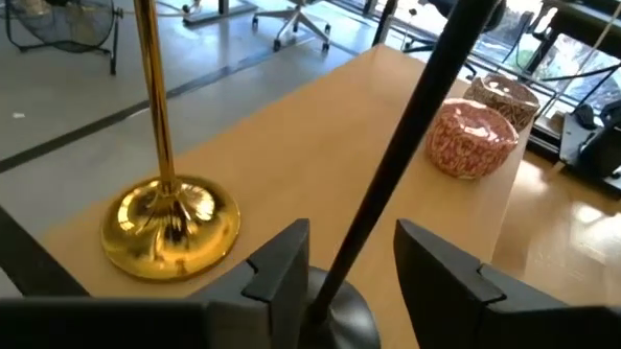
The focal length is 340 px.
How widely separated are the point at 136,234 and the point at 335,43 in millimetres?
2896

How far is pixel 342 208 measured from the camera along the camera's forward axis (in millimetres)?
213

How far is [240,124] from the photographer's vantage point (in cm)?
25.6

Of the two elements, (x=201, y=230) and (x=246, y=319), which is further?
(x=201, y=230)

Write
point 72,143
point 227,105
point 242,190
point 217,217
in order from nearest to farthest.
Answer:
1. point 217,217
2. point 242,190
3. point 72,143
4. point 227,105

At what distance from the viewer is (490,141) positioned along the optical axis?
0.231 metres

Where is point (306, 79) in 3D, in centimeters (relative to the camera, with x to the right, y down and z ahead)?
(-2.5, -64.6, 231.0)

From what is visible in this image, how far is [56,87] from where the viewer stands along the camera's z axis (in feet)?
5.787

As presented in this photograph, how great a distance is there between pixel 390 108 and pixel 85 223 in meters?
0.249

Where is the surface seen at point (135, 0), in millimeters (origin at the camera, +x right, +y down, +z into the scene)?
(-54, -53, 104)

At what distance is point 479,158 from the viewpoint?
0.771 ft

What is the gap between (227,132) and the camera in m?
0.247

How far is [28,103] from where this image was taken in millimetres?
1639

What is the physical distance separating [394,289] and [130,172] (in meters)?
1.519

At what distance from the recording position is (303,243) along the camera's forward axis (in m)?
0.086

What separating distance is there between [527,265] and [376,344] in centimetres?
35.1

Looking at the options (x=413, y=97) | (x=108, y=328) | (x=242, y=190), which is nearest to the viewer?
(x=108, y=328)

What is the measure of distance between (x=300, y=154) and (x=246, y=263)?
17.3 cm

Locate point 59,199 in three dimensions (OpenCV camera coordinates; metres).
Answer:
(-0.958, 0.094, 1.303)

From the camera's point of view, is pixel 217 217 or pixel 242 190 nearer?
pixel 217 217

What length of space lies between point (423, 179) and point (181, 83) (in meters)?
2.022

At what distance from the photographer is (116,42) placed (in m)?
1.993

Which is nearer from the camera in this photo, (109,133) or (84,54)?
(109,133)
